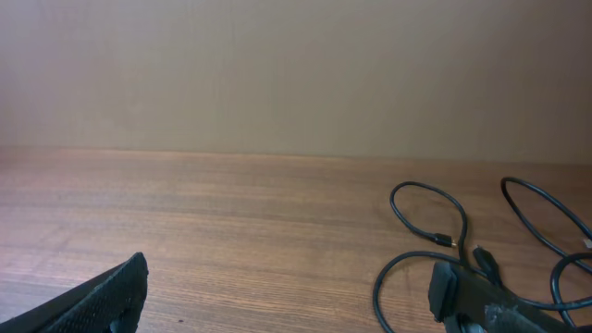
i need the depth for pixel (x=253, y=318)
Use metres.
0.293m

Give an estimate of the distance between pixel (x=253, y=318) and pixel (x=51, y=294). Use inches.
9.0in

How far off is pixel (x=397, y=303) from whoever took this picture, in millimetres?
305mm

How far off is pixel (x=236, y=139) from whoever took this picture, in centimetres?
65.4cm

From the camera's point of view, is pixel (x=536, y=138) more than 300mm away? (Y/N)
Y

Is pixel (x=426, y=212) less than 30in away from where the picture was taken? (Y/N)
Y

